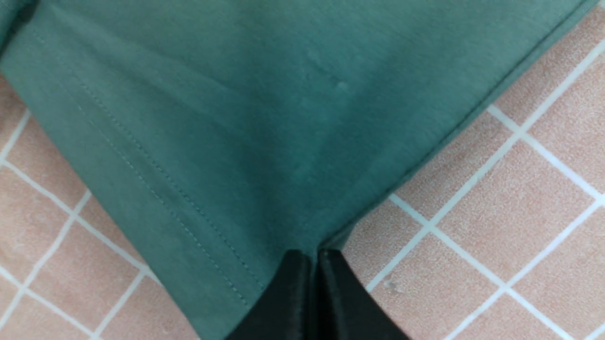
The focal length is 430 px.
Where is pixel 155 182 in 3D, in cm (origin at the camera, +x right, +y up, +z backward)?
(-6.1, -0.3, -17.5)

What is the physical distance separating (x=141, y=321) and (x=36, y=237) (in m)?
0.060

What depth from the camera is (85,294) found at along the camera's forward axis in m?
0.196

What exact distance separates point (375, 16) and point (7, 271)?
197 mm

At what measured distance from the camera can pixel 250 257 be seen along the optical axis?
0.576 feet

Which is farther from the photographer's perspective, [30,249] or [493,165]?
[30,249]

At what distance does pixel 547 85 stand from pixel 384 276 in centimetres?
9.4

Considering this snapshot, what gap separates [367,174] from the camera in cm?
16.5

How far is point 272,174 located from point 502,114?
8.9 cm

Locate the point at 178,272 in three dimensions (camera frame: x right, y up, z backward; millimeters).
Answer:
(-53, -41, -181)

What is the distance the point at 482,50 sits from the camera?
14.9 centimetres

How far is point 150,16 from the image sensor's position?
0.160 meters

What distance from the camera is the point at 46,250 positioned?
193 millimetres

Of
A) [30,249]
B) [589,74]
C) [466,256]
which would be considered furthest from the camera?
[30,249]

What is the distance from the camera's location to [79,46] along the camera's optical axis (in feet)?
0.544

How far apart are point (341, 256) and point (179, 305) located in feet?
0.343

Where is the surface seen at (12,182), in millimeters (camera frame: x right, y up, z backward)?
(-127, -3, -187)

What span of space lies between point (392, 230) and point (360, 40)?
0.074 meters

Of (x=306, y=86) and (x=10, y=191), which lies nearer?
(x=306, y=86)

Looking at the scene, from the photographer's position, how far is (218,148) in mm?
171

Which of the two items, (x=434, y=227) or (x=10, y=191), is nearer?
(x=434, y=227)

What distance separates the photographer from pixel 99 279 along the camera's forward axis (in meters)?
0.194

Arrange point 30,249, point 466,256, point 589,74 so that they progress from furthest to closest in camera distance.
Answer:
point 30,249
point 466,256
point 589,74
